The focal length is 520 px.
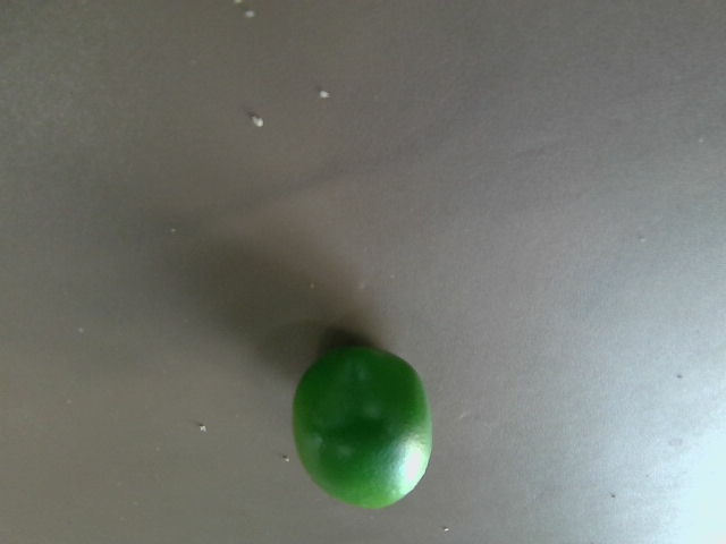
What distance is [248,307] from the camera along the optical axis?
0.645 feet

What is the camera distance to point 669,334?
0.209 metres

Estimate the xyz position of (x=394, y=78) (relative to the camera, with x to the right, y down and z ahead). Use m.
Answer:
(0.008, -0.053, 0.144)

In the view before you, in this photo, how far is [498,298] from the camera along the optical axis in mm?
196

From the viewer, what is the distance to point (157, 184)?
0.163m

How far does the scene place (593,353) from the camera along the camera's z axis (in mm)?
215

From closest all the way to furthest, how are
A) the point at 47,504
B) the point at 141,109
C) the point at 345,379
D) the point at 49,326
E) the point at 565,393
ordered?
the point at 141,109 → the point at 345,379 → the point at 49,326 → the point at 565,393 → the point at 47,504

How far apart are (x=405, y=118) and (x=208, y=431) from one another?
17.3cm

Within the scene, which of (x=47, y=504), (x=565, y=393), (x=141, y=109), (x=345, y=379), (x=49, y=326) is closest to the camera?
(x=141, y=109)

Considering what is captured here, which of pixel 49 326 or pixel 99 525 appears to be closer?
pixel 49 326

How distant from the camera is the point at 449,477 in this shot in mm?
274

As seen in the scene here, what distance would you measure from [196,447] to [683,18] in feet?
0.823

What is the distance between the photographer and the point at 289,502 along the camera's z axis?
286mm

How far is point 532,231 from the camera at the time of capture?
177 mm

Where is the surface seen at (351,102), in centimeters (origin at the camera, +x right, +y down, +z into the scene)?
(-0.4, -4.8, 14.9)

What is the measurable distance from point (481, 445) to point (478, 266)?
112mm

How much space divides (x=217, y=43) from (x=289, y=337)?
11.1 cm

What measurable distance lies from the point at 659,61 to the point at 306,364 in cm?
16.0

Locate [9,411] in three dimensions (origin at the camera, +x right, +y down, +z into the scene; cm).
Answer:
(-15.9, 6.4, 23.4)

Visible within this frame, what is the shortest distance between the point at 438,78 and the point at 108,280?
132 mm

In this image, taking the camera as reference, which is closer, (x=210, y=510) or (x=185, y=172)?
(x=185, y=172)

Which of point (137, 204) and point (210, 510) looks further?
point (210, 510)

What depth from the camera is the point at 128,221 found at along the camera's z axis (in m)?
0.172
